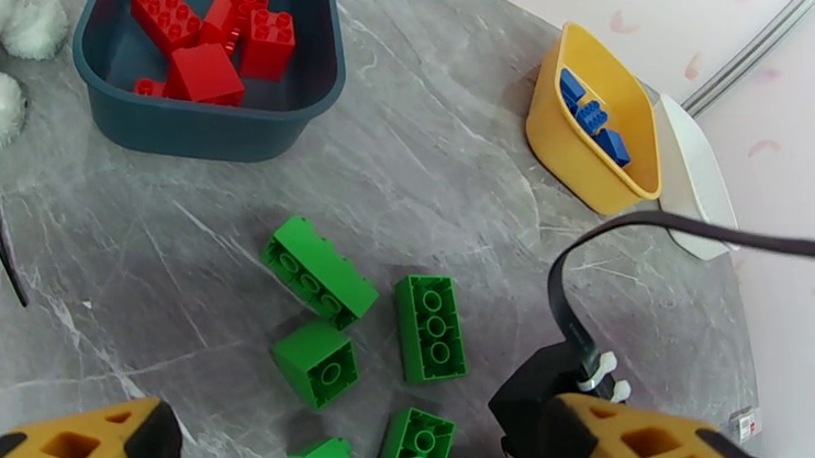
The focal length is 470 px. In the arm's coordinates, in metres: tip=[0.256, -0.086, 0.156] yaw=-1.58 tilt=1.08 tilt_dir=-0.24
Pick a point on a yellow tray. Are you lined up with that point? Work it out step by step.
Yellow tray: at (609, 187)
Going straight down, the gripper lands at: (244, 437)
Error right in the image: about 0.299 m
Error up in the image: about 0.209 m
Image right, in the arm's axes = (cos(yaw), sin(yaw)) = (cos(-1.58), sin(-1.58)) = (-0.009, -1.000)
Image up, in the arm's axes = (-sin(yaw), cos(yaw)) = (1.000, -0.009)
Move = error right * image right + error up * image up = 0.299 * (-0.009, -1.000) + 0.209 * (1.000, -0.009) = (0.206, -0.301) m
Goal = tip + move = (0.256, -0.086) + (0.206, -0.301) = (0.462, -0.387) m
Distance to move = sqrt(0.206^2 + (-0.301)^2) = 0.365 m
Lined up (within 0.02 m)? 0.365 >= 0.02, so no
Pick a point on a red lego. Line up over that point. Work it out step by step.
Red lego: at (160, 11)
Going straight down, the gripper lands at: (244, 437)
Error right in the image: about -0.106 m
Error up in the image: about 0.264 m
Image right, in the arm's axes = (cos(yaw), sin(yaw)) = (cos(-1.58), sin(-1.58)) = (-0.009, -1.000)
Image up, in the arm's axes = (-sin(yaw), cos(yaw)) = (1.000, -0.009)
Move = error right * image right + error up * image up = -0.106 * (-0.009, -1.000) + 0.264 * (1.000, -0.009) = (0.265, 0.104) m
Goal = tip + move = (0.256, -0.086) + (0.265, 0.104) = (0.521, 0.018) m
Distance to move = sqrt(0.265^2 + 0.104^2) = 0.285 m
Lined up before moving (within 0.02 m)? 0.285 >= 0.02, so no
